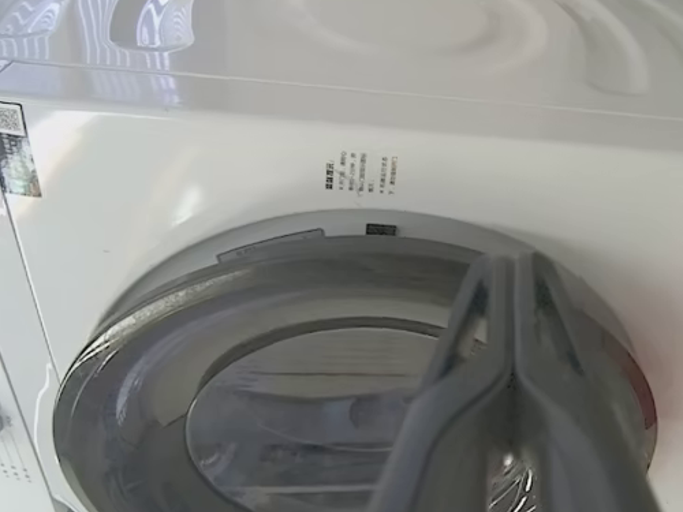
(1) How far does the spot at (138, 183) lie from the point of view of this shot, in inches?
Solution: About 17.6 in from the camera.
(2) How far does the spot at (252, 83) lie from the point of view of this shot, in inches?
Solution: About 17.9 in from the camera.
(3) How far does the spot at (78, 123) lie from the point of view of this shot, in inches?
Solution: About 17.0 in from the camera.
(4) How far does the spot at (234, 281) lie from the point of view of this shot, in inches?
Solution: About 17.2 in from the camera.
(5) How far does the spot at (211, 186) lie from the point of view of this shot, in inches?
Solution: About 17.3 in from the camera.
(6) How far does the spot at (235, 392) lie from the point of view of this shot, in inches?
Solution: About 22.1 in from the camera.
